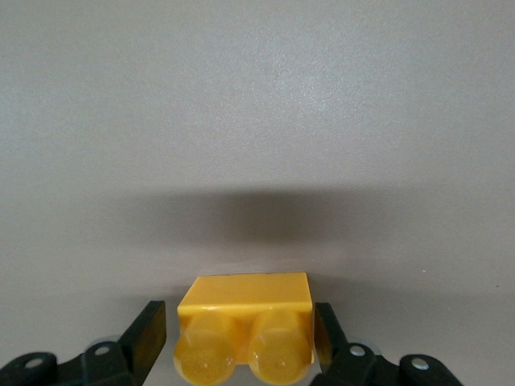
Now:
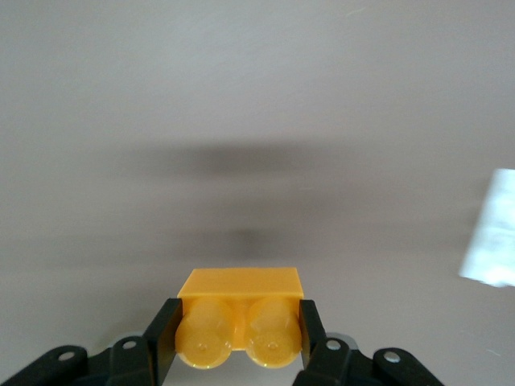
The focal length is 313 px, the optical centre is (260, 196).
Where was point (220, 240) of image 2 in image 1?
[383, 316]
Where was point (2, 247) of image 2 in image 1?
[20, 314]
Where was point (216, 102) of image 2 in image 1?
[396, 63]
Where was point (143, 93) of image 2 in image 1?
[269, 51]
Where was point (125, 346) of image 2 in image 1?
on the gripper
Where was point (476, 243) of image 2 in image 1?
out of view
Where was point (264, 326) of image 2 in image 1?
moved
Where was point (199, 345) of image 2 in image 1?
moved
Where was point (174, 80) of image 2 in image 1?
[323, 27]
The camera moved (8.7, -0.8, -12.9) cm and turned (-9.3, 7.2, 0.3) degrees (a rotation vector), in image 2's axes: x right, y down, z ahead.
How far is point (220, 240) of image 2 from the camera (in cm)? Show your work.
In image 1: (383, 316)
Lens distortion: small
Without the rotation = (383, 316) rotated by (9.3, -7.2, -0.3) degrees = (335, 257)
Disparity in x = 335 - 220 = 115 px
Pixels from centre = 335 - 260 = 75 px
Depth = (focal length × move right - pixels from centre × move ahead) / disparity = (313 × 8.7 - 75 × (-12.9)) / 115 = (2723.1 - (-967.5)) / 115 = 3690.6 / 115 = 32.1 cm
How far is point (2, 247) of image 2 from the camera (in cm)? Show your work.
In image 1: (20, 314)
Lens distortion: small
Without the rotation = (20, 314) rotated by (9.3, -7.2, -0.3) degrees = (-34, 270)
Disparity in x = -34 - 2 = -36 px
Pixels from centre = -34 - 260 = -294 px
Depth = (focal length × move right - pixels from centre × move ahead) / disparity = (313 × 8.7 - (-294) × (-12.9)) / (-36) = (2723.1 - 3792.6) / (-36) = -1069.5 / (-36) = 29.7 cm
